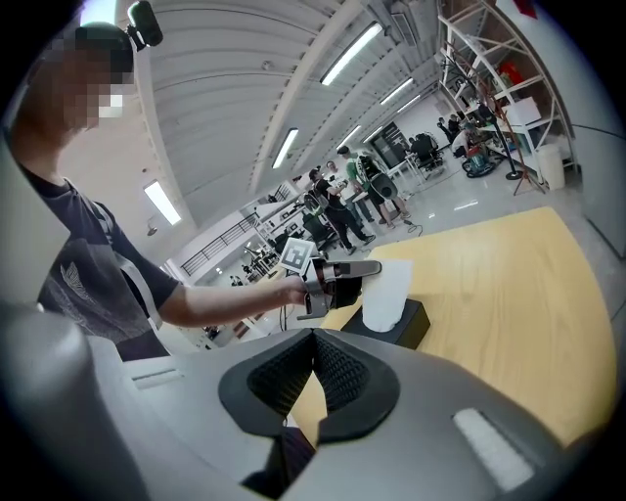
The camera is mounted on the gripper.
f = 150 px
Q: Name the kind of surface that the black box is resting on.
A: A light wooden tabletop
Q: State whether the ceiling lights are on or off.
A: The ceiling lights are on.
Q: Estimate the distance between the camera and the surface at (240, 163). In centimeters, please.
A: Estimated at 265.7 cm.
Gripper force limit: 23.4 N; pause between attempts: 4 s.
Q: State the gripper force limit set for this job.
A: 23.4 N
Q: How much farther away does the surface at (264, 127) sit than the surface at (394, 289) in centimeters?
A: Looks like 193.1 cm.
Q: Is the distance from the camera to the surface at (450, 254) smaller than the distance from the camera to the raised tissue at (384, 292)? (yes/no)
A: no
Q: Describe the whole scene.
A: A person in a dark T-shirt stands on the left, using a hand-held gripper at a wooden-topped table. A white, tissue-like sheet stands up from a black box there, and the black jaws of another gripper are in the foreground. Behind them, several people stand or sit in a large room with strip lights and metal shelving.
